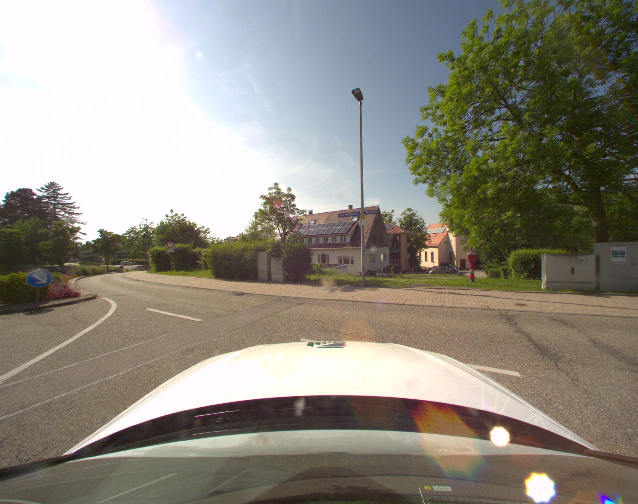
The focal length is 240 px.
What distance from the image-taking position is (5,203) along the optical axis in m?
67.5

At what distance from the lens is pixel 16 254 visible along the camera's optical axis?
1887 inches

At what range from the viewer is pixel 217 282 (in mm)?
13291

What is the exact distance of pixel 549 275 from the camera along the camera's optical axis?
7491 millimetres

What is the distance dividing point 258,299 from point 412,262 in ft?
250

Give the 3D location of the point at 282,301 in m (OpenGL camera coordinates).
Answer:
(-1.32, -1.62, -7.75)

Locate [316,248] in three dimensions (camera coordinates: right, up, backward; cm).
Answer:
(-103, 26, -3802)

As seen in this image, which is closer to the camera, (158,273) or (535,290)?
(535,290)

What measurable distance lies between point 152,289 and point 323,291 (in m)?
9.04

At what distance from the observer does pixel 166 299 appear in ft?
28.4

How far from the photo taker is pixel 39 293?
852 centimetres

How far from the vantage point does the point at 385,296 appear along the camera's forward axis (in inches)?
300

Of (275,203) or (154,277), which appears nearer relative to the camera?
(275,203)

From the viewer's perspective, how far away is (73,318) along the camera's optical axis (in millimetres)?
6226

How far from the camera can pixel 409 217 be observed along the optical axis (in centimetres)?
7934

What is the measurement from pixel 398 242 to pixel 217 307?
55.7 metres

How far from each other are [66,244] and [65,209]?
43927mm

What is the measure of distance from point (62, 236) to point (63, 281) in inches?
1641

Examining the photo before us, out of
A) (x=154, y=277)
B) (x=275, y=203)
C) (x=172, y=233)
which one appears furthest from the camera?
(x=172, y=233)

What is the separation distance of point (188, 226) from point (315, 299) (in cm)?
3559

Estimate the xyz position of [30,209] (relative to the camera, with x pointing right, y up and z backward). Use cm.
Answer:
(-7738, 1079, -6315)

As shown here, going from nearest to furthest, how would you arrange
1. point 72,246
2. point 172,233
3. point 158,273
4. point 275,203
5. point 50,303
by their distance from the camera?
point 50,303 < point 275,203 < point 158,273 < point 172,233 < point 72,246

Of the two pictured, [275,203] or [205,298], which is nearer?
[205,298]
